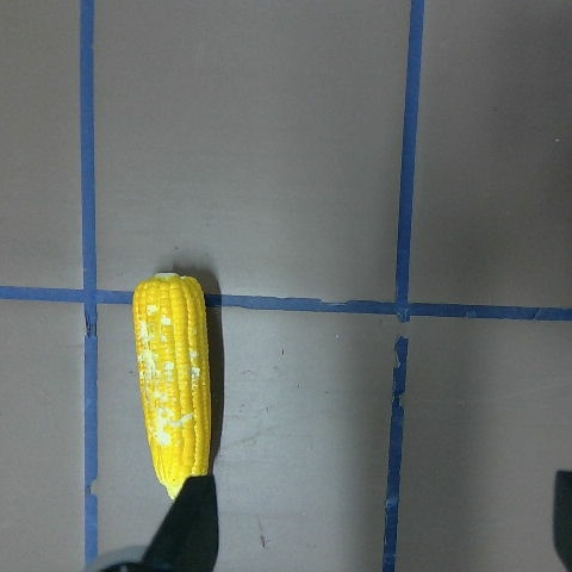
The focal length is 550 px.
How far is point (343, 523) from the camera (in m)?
0.446
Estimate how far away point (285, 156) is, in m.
0.414
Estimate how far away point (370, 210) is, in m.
0.418
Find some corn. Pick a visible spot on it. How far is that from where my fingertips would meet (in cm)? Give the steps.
Where the fingertips would meet: at (380, 486), depth: about 16.0 cm
Corn: at (169, 303), depth: about 38.0 cm
Forward = object depth - fingertip depth = 38.0 - 16.0 = 22.0 cm
Right of the fingertips: about -12.8 cm
Down from the fingertips: about -4.7 cm
Distance = sqrt(forward^2 + right^2 + down^2) = sqrt(22.0^2 + (-12.8)^2 + (-4.7)^2) = 25.9 cm
